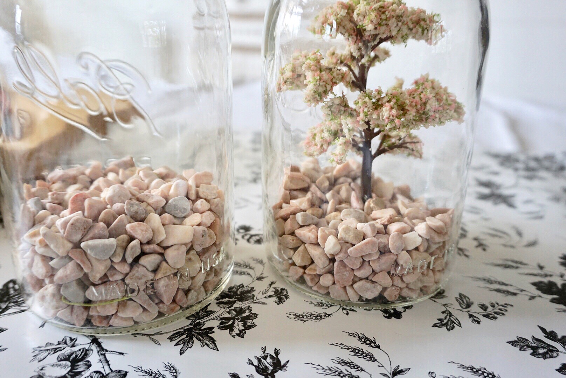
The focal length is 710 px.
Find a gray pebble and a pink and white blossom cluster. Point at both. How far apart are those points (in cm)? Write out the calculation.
Gray pebble: at (99, 247), depth: about 29.3 cm
Pink and white blossom cluster: at (409, 107), depth: about 30.9 cm
Difference across the image: about 14.4 cm
Depth difference = 30.9 - 29.3 = 1.6 cm
Distance = sqrt(difference across the image^2 + depth difference^2) = sqrt(14.4^2 + 1.6^2) = 14.5 cm
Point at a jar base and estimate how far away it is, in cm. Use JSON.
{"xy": [149, 323], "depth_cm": 31.3}
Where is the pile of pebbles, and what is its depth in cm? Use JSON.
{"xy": [120, 243], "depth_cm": 29.7}
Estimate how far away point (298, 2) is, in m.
0.33
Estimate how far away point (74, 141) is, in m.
0.37
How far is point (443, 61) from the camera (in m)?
0.33
